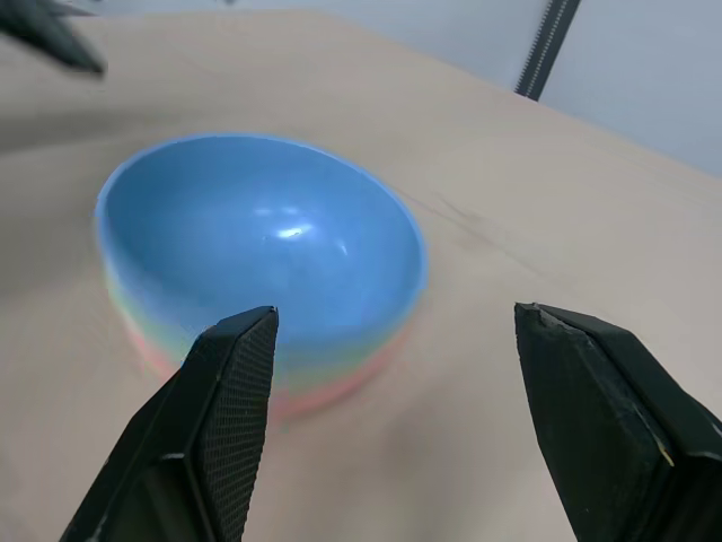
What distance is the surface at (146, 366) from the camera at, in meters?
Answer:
0.208 meters
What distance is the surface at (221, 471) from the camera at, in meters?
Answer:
0.065 meters
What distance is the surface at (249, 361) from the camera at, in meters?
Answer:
0.080 meters
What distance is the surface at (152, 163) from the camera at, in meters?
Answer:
0.218 meters
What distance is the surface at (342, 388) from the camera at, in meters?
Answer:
0.208 meters
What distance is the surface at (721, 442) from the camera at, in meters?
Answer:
0.055 meters
